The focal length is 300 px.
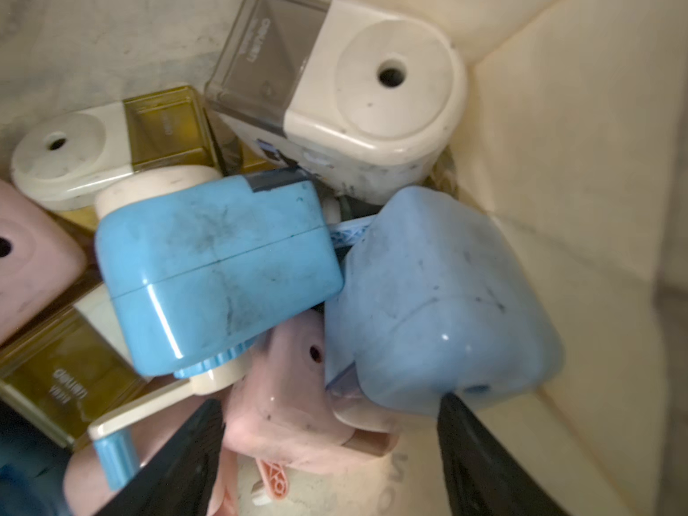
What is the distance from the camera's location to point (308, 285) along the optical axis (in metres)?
0.108

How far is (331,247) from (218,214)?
0.139 ft

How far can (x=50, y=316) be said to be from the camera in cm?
12.5

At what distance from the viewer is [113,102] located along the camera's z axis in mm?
128

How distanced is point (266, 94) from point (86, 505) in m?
0.167

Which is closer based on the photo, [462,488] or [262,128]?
[462,488]

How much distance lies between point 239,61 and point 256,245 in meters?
0.062

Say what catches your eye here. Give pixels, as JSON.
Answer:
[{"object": "pink sharpener", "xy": [289, 410]}, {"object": "pale blue sharpener", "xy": [441, 300]}]

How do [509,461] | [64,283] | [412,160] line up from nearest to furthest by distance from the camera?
[509,461] → [412,160] → [64,283]

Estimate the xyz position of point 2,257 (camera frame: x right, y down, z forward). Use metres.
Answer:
(-0.139, 0.000, 0.113)

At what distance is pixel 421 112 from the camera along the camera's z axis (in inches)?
3.72

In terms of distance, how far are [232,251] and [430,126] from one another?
0.073m

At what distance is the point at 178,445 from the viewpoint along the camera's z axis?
7.1 cm

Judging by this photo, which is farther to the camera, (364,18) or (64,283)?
(64,283)

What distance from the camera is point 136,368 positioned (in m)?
0.087

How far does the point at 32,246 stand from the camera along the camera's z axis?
0.119m

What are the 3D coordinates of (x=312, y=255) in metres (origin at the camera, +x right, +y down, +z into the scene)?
(-0.012, -0.001, 0.109)

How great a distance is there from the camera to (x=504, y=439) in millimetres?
114
